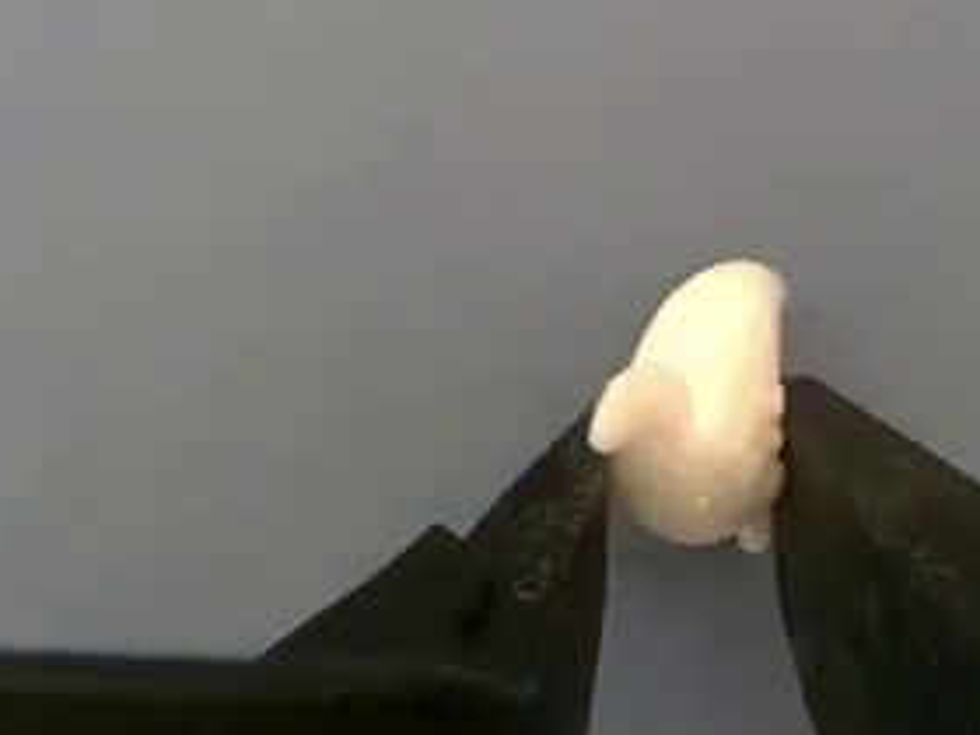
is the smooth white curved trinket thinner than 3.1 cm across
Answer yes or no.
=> Yes.
